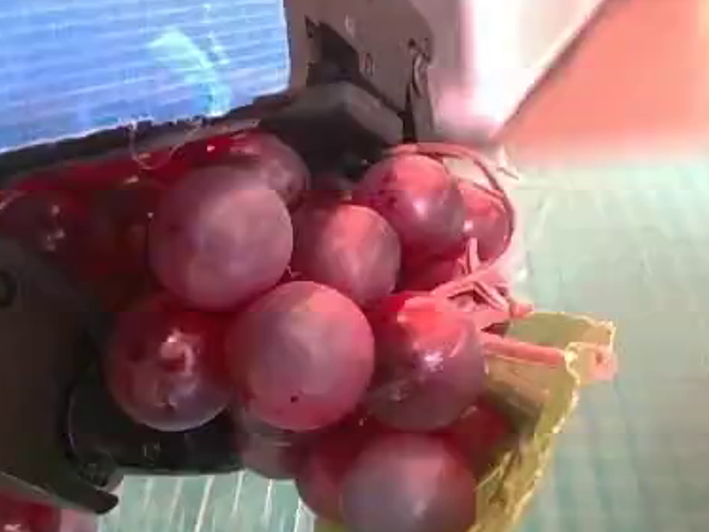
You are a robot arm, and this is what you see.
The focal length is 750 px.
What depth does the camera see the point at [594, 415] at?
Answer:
9 inches.
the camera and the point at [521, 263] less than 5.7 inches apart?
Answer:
No.
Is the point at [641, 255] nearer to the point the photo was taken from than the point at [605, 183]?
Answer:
Yes.
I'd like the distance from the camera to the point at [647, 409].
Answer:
9 inches.
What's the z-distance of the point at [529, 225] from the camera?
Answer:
13 inches.
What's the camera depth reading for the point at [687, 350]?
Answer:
10 inches.
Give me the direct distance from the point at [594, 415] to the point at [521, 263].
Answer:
3 inches.
